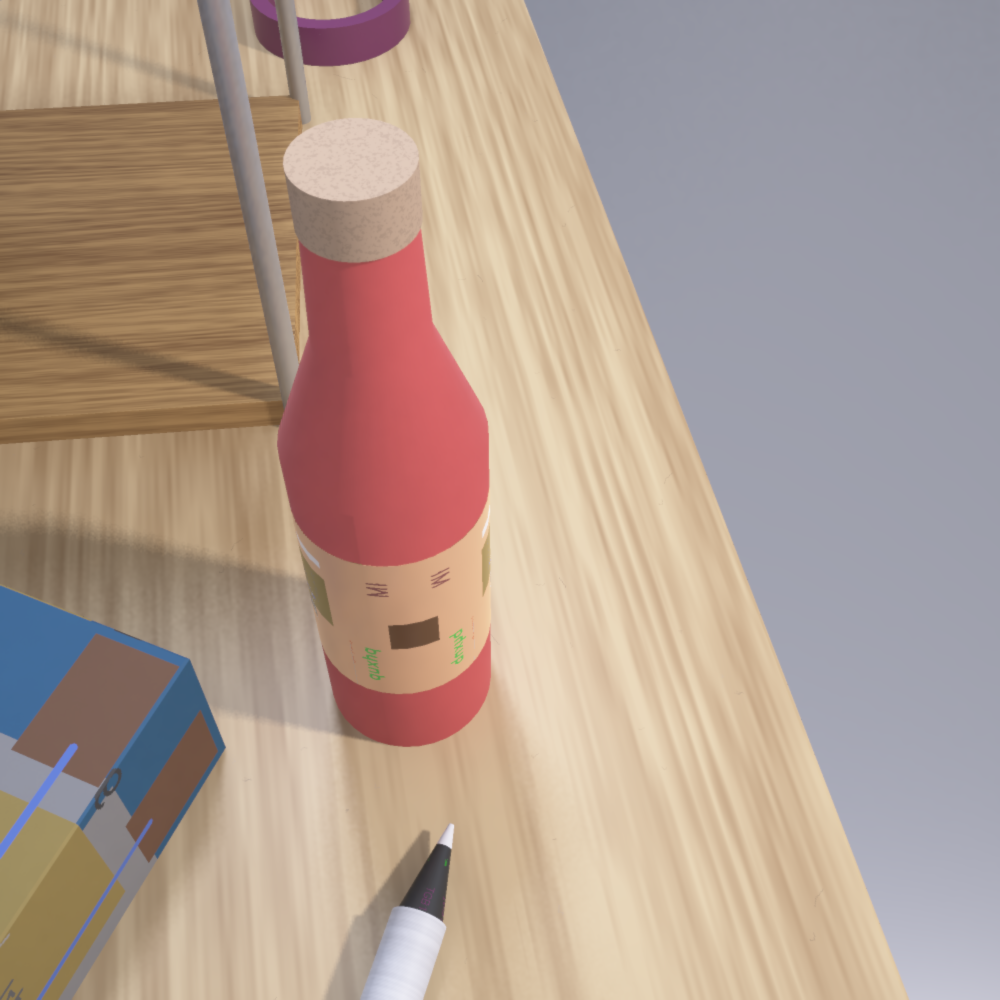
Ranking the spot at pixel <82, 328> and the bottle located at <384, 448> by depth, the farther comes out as the spot at pixel <82, 328>.
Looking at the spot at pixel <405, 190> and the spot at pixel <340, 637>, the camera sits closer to the spot at pixel <405, 190>.
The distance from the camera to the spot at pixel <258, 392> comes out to 0.51 m.
